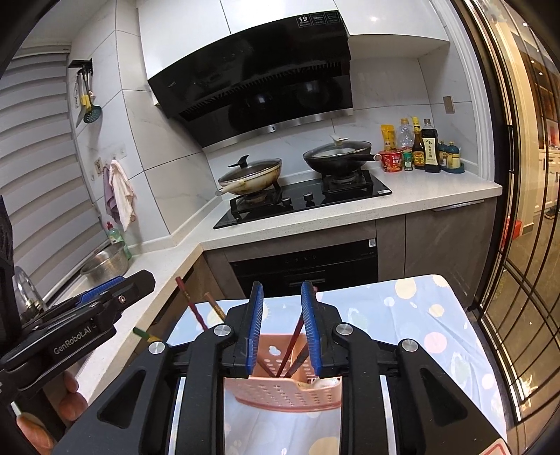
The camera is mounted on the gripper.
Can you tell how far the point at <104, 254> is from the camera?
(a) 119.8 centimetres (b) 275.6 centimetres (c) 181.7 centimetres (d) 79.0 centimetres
d
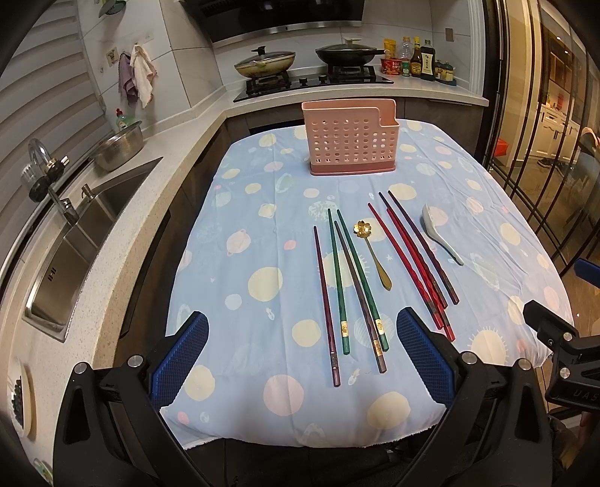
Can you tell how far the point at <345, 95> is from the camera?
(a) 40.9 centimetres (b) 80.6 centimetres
b
